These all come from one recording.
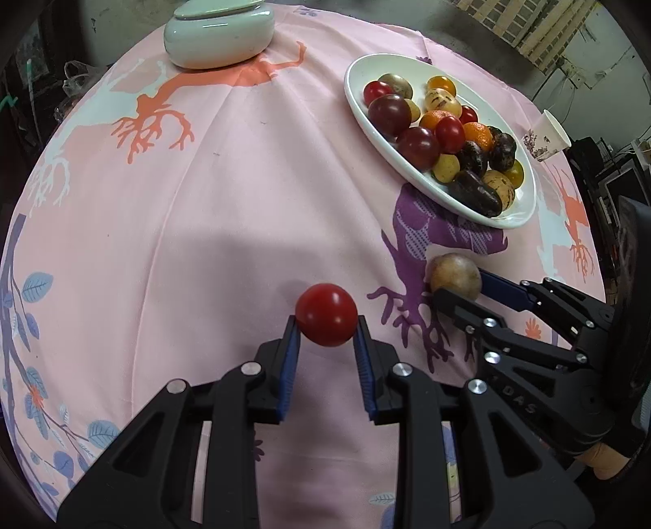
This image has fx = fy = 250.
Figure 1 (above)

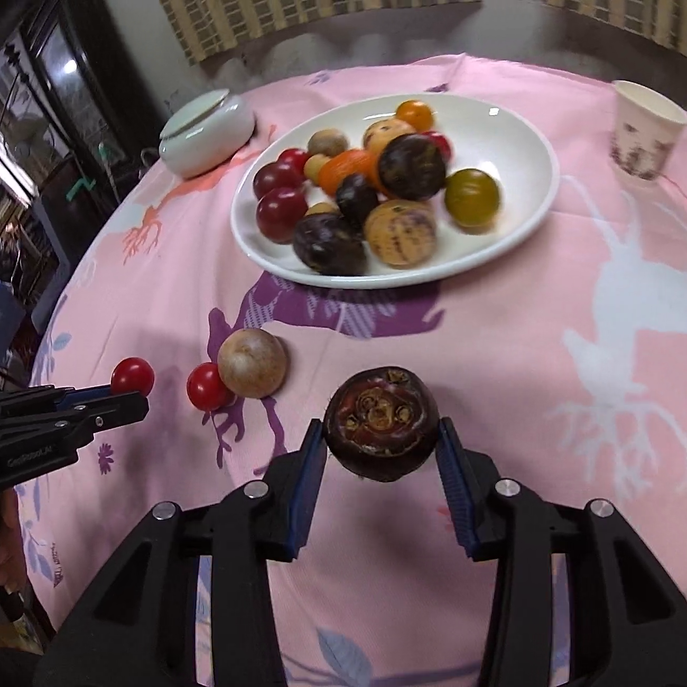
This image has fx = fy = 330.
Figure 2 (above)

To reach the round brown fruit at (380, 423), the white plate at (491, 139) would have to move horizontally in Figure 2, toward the left.
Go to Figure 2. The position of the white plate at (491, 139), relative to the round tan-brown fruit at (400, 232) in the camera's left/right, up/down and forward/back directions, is 3.4 inches to the right, 4.8 inches up and 2.7 inches forward.
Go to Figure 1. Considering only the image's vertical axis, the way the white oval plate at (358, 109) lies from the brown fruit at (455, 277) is up.
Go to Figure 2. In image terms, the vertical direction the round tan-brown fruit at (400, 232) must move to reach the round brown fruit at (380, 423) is down.
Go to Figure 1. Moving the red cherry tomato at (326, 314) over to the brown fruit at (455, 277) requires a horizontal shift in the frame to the right.
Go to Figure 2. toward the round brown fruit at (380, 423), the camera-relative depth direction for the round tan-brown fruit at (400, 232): closer
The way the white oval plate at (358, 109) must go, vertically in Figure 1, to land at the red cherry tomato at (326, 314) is down.
